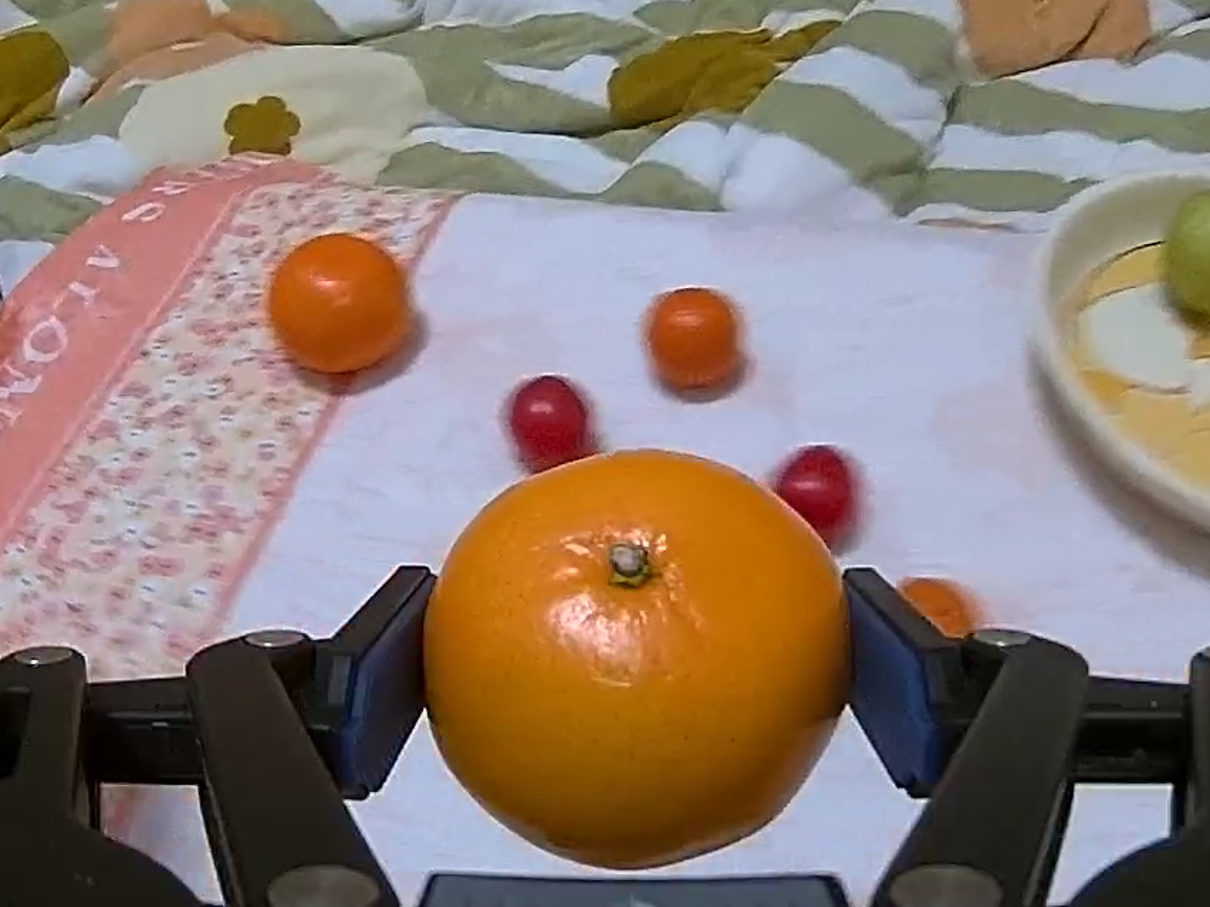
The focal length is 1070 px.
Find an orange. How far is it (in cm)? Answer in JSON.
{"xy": [634, 626], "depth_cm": 11.1}
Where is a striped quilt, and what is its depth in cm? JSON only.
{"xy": [634, 10], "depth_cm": 100.8}
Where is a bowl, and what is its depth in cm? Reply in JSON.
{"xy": [1124, 216], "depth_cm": 41.5}
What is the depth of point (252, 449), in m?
0.39
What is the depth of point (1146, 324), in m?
0.39
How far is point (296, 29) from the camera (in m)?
1.00
